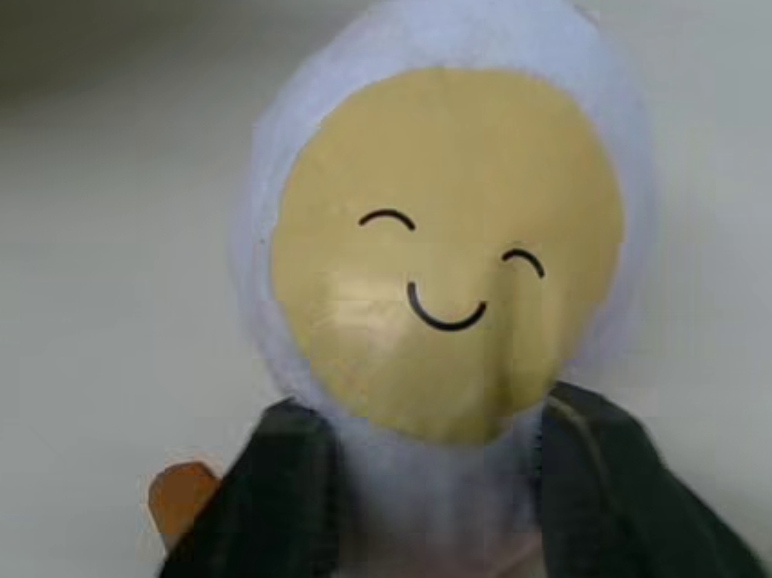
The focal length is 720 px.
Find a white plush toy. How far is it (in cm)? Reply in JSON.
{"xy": [443, 234], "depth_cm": 8.3}
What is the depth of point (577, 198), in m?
0.09
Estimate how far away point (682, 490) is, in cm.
6.9
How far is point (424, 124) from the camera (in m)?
0.09
